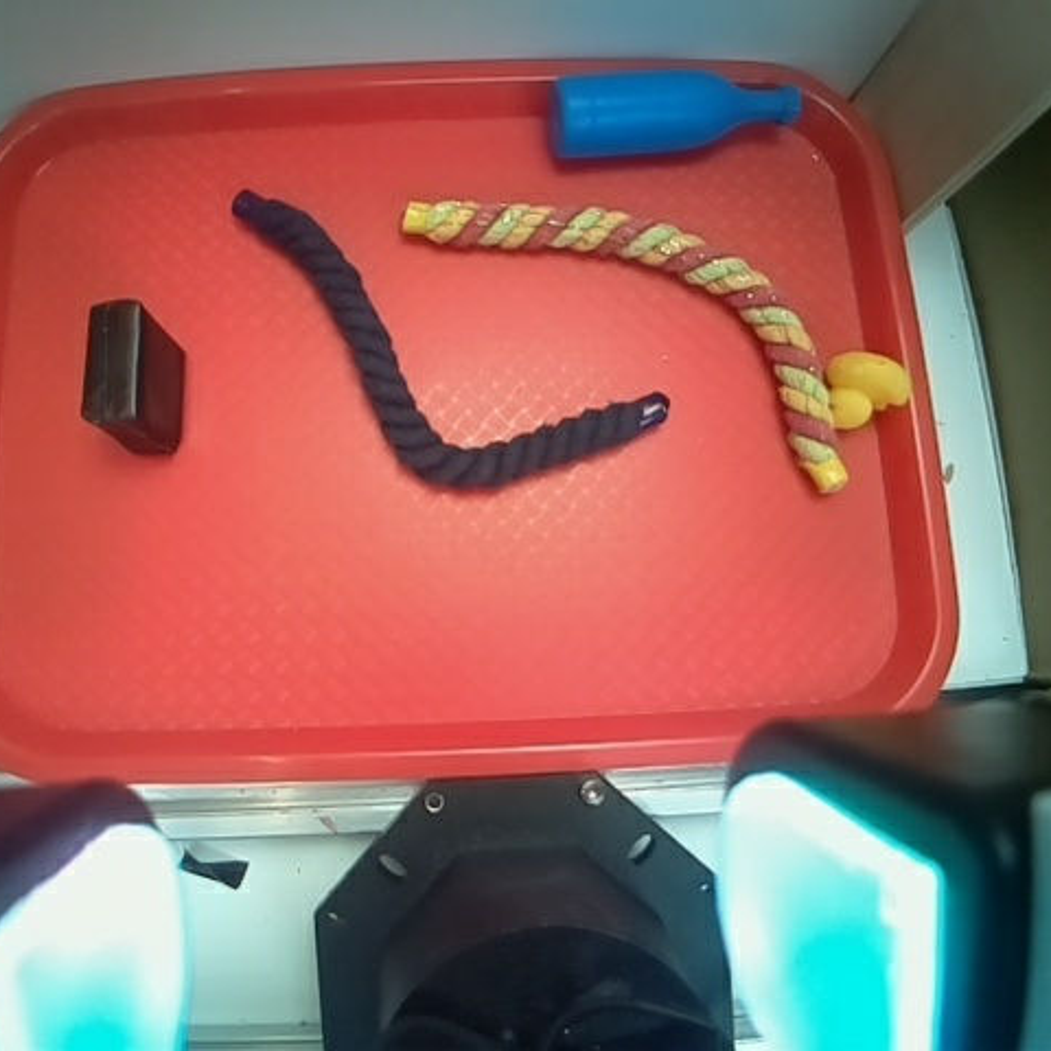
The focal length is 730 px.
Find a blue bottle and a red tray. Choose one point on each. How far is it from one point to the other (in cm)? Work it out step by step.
Blue bottle: at (660, 114), depth ≈ 30.1 cm
Red tray: at (454, 614), depth ≈ 30.2 cm
Offset in the image plane ≈ 23.1 cm
Depth offset = 30.2 − 30.1 = 0.1 cm
Distance = √(offset in the image plane² + depth offset²) = √(23.1² + 0.1²) = 23.1 cm
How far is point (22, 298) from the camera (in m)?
0.313
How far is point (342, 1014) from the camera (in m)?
0.257
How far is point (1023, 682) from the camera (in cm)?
31.6
